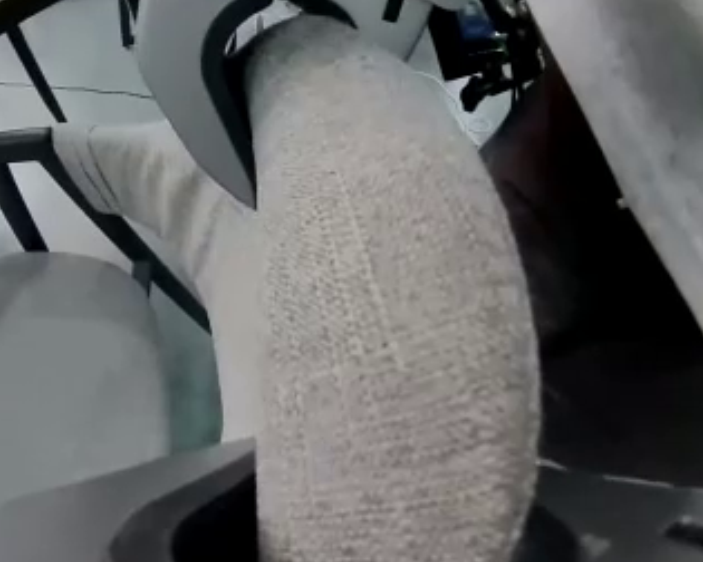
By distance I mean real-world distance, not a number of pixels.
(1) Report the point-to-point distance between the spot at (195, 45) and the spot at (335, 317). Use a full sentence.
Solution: As the crow flies, the spot at (195, 45) to the spot at (335, 317) is 113 mm.
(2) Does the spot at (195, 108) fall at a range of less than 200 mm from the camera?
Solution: yes
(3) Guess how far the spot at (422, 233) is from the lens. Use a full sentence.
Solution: The camera is separated from the spot at (422, 233) by 108 mm.
